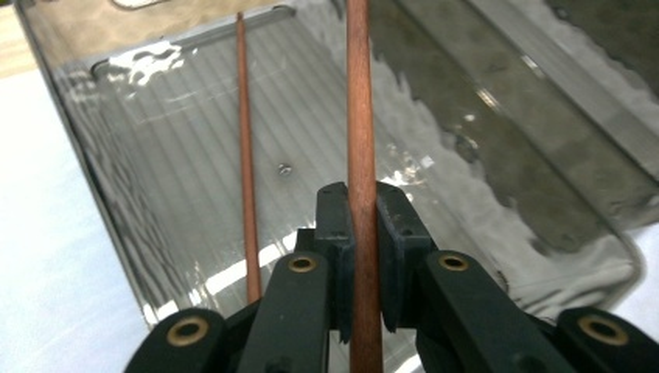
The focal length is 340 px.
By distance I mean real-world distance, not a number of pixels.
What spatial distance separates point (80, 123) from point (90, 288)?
8.1 cm

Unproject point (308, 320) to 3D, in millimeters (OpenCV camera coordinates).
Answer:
(-3, 22, 56)

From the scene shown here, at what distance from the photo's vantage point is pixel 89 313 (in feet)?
0.51

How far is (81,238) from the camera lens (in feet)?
0.56

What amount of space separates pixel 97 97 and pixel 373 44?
169mm

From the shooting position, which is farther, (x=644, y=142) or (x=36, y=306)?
(x=644, y=142)

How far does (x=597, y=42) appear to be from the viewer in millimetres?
261

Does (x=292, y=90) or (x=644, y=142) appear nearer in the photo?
(x=292, y=90)

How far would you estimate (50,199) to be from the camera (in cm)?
17.6

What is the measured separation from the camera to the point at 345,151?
0.21 meters

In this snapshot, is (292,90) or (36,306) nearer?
(36,306)

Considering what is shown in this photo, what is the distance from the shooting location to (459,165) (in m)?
0.18

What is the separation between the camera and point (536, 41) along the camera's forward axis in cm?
28.3

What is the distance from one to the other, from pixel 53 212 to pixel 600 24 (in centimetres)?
38.3

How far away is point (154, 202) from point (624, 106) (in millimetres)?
342

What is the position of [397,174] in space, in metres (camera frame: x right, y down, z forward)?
(0.042, -0.008, 0.209)

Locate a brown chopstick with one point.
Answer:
(359,140)

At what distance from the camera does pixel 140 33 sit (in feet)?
0.73
